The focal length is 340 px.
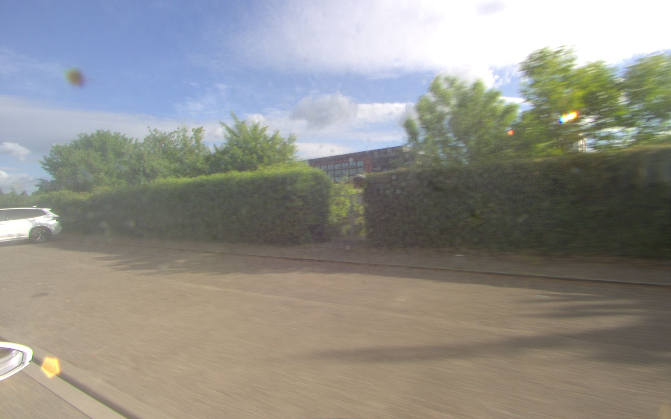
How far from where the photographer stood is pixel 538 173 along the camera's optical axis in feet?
23.6

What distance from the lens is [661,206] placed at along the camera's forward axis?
6.23 meters

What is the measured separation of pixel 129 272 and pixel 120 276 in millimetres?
301

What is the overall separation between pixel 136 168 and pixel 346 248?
72.5ft

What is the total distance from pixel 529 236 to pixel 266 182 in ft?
24.7

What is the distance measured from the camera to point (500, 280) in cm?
597

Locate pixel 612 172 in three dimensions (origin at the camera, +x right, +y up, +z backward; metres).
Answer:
(5.69, 0.86, -7.05)

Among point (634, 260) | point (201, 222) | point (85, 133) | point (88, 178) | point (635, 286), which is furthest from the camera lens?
point (85, 133)

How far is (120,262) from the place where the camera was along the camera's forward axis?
9685 millimetres

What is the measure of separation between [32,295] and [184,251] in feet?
16.1

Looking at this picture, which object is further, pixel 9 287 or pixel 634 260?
pixel 9 287

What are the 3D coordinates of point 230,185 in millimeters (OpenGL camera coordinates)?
(-3623, 1000, -11764)

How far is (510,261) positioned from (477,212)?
1343 millimetres

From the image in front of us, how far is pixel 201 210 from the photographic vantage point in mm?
12686

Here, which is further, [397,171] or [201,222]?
[201,222]

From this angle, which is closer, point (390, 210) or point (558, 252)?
point (558, 252)

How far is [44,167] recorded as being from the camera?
3580 centimetres

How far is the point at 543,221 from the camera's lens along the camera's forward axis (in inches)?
286

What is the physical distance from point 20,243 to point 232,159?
10719 millimetres

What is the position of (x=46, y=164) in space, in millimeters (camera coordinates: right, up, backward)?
(-29735, 5029, -35210)

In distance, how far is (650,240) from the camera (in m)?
6.35

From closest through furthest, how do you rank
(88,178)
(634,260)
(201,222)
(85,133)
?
(634,260), (201,222), (88,178), (85,133)

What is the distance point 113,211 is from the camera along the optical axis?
17440 mm
